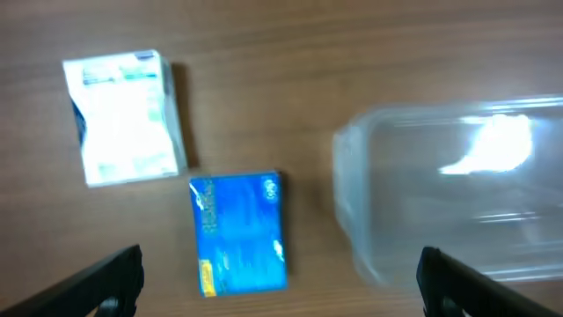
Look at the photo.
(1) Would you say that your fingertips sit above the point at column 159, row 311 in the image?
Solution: Yes.
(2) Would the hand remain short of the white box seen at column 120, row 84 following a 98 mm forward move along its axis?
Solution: yes
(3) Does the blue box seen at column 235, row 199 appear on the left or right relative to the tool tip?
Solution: I'd say left.
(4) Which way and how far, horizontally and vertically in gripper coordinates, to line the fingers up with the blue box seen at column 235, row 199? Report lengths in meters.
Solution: The sideways and vertical offset from the gripper's axis to the blue box seen at column 235, row 199 is 0.04 m to the left and 0.08 m down.
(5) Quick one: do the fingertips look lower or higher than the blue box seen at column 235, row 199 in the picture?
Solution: In the picture, the fingertips appear lower than the blue box seen at column 235, row 199.
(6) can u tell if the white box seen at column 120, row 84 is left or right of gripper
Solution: Hmm, left.
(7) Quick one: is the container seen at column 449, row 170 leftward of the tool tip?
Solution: no
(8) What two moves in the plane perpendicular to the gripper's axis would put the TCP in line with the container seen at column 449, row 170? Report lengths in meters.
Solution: Move 0.18 m to the right and 0.07 m down.
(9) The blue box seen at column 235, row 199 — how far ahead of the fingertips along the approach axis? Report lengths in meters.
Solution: 0.15 m.
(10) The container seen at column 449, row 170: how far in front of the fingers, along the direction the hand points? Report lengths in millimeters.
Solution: 201 mm ahead.
